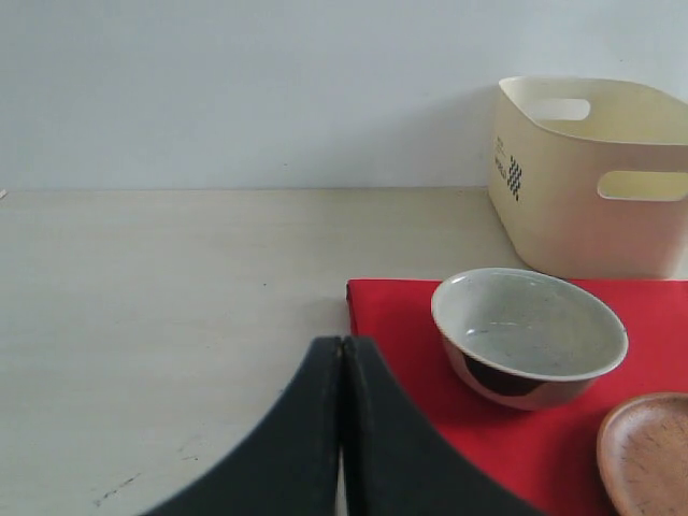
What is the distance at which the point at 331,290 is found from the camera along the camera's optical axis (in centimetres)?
48.0

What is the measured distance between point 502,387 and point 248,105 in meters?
0.431

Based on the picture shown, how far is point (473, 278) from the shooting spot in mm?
394

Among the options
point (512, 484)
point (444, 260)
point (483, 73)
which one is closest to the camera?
point (512, 484)

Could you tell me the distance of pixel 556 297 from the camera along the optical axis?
38.4cm

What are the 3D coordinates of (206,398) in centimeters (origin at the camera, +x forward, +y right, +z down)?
(36.9, -9.4, 11.4)

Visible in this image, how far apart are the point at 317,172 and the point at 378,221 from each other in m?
0.114

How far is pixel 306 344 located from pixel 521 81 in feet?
1.288

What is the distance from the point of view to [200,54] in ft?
1.909

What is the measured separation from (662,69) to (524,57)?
16.4cm

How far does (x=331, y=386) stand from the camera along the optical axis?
0.302 feet

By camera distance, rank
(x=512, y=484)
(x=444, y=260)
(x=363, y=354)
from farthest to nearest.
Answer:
(x=444, y=260), (x=512, y=484), (x=363, y=354)

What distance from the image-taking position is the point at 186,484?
1.022 ft

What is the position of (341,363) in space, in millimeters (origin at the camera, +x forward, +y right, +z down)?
(100, 0, 25)

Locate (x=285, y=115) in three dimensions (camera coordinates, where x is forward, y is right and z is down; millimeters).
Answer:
(621, -66, -139)

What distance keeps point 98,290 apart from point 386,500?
0.473m

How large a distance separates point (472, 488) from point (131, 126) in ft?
2.080

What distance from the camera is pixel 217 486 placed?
0.207ft

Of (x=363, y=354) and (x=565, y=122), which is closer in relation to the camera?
(x=363, y=354)

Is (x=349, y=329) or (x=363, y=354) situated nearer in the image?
(x=363, y=354)

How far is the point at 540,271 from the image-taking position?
51.1cm

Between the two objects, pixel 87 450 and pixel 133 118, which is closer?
pixel 87 450

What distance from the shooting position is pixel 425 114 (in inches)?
24.71
